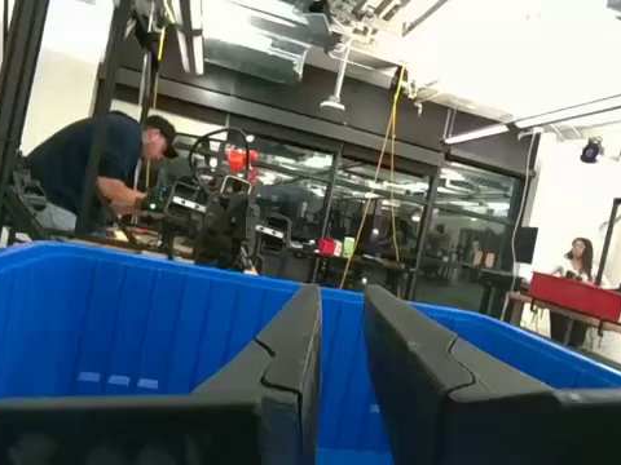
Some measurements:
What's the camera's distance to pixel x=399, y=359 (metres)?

It's 0.079 metres away.

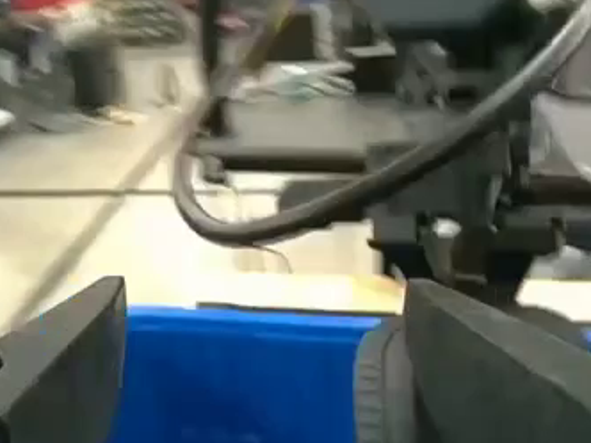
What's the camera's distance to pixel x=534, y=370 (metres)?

It's 0.074 metres away.

